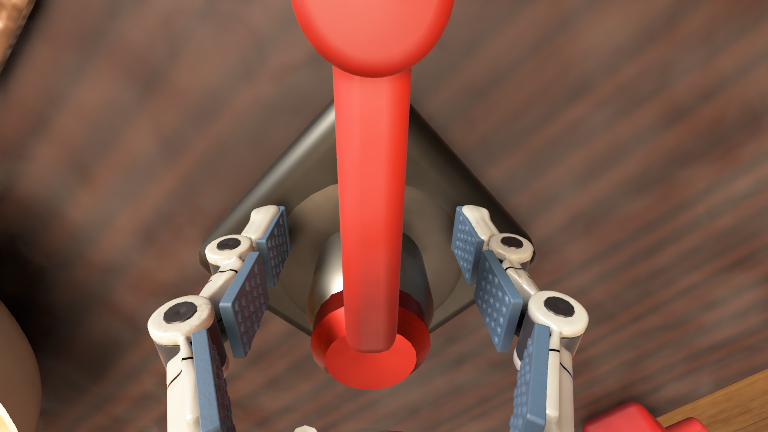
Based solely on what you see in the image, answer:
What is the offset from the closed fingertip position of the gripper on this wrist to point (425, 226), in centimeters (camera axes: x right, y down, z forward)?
(2.4, -0.7, 1.4)

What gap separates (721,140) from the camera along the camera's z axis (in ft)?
0.522

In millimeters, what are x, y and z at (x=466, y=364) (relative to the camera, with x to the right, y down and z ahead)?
(56, 101, 230)

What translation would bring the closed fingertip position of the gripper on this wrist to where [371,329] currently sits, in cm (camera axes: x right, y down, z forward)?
(0.1, 2.3, -3.7)

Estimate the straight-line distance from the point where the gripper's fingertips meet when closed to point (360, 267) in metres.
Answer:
0.049

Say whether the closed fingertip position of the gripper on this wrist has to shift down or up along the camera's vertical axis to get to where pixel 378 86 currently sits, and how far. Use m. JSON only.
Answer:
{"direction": "up", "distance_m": 0.038}

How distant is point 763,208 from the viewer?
0.178 metres

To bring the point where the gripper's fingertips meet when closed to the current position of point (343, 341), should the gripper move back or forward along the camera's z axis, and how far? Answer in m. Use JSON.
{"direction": "back", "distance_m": 0.027}

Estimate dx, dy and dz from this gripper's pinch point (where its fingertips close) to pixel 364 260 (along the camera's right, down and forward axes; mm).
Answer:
(0, 1, -50)

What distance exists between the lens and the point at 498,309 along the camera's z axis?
0.341 feet

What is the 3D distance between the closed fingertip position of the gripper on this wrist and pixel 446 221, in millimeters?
37

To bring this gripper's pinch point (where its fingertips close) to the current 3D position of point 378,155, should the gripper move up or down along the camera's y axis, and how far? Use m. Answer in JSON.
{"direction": "up", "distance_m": 0.025}

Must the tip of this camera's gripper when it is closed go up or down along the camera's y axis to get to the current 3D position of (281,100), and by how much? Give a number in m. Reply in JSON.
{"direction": "up", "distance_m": 0.060}

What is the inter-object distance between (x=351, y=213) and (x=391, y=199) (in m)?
0.011

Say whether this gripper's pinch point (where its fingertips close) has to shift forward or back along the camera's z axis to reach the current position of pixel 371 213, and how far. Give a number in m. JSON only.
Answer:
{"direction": "back", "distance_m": 0.057}

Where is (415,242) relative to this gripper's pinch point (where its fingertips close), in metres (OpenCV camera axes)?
(0.020, 0.001, 0.018)

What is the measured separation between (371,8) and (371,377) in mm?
114

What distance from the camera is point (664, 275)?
0.650 feet

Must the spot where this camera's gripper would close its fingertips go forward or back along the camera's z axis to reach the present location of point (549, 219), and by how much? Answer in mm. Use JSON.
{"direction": "forward", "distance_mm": 37}
